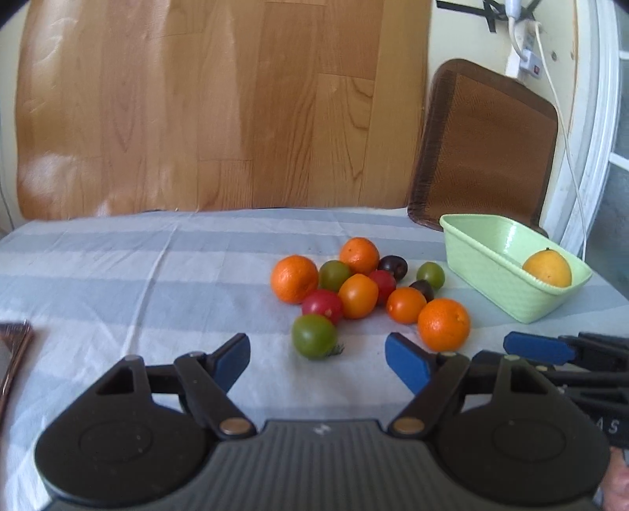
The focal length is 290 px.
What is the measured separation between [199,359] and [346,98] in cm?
42.6

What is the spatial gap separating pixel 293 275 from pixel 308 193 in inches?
10.99

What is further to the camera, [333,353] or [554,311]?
[554,311]

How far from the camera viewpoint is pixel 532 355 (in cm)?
16.2

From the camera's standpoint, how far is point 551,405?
53mm

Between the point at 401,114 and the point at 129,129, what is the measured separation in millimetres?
438

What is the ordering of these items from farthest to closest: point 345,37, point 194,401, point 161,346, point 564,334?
point 345,37
point 564,334
point 161,346
point 194,401

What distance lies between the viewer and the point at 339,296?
21.2 centimetres

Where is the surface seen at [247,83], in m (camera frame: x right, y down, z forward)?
(-0.109, -0.273, 0.354)

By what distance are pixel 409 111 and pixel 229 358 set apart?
18.02 inches

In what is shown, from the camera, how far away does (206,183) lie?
420 mm

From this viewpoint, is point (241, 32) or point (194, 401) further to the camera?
point (241, 32)

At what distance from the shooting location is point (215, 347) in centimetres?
18.3

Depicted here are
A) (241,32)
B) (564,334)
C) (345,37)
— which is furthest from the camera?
(345,37)

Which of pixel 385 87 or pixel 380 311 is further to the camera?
pixel 385 87

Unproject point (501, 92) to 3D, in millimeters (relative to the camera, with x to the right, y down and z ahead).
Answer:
(324, -320, 382)

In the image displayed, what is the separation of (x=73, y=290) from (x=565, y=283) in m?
0.487

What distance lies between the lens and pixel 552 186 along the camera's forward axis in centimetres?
53.4

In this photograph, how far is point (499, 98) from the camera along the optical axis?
38.8cm

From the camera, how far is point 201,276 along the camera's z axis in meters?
0.251

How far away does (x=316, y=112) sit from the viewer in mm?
399

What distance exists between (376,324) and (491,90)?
467 millimetres

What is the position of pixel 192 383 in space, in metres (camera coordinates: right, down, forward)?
(-0.038, 0.033, 0.075)
